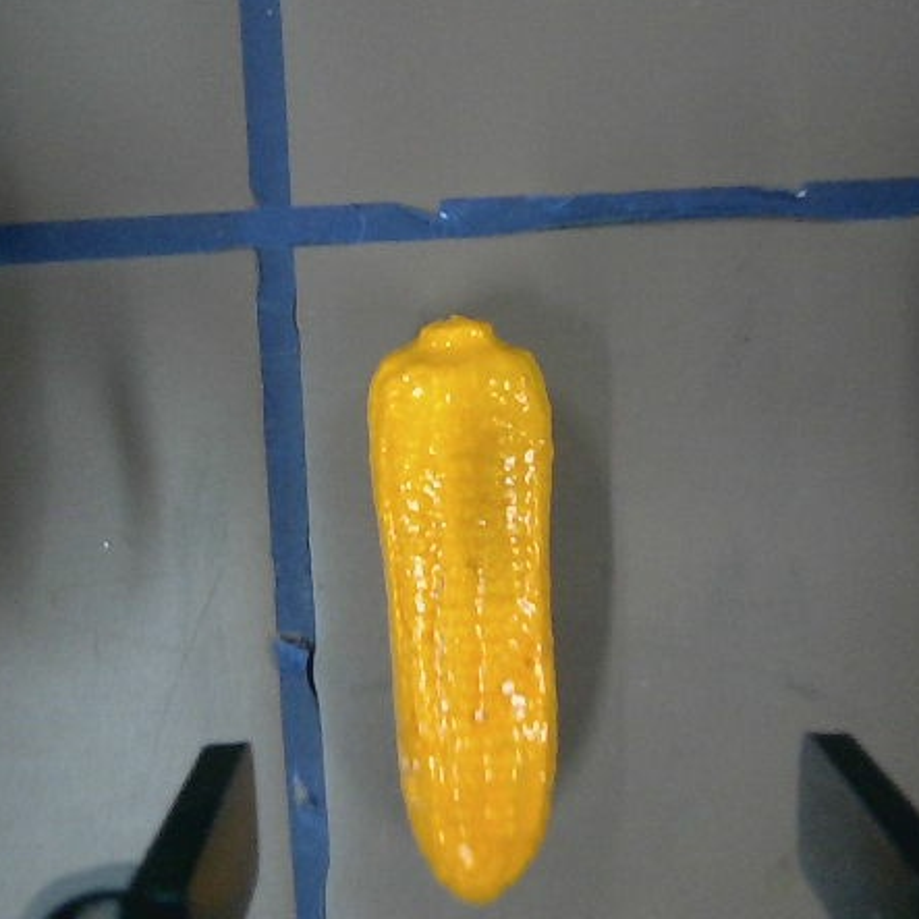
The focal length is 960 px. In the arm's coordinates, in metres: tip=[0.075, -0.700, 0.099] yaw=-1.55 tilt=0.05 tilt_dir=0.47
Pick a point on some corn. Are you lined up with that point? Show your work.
Corn: at (467, 631)
Going straight down, the gripper lands at: (511, 679)
Offset right in the picture ≈ -0.010 m
Offset up in the picture ≈ 0.010 m
Picture right, in the arm's axes = (cos(yaw), sin(yaw)) = (cos(-1.55), sin(-1.55)) = (0.021, -1.000)
Picture up, in the arm's axes = (-sin(yaw), cos(yaw)) = (1.000, 0.021)
Move = offset right · picture right + offset up · picture up = -0.010 · (0.021, -1.000) + 0.010 · (1.000, 0.021) = (0.010, 0.010) m
Target = tip + move = (0.075, -0.700) + (0.010, 0.010) = (0.085, -0.690) m
Distance to move = √(0.010² + 0.010²) = 0.014 m
Lined up (within 0.02 m)? 0.014 < 0.02, so yes
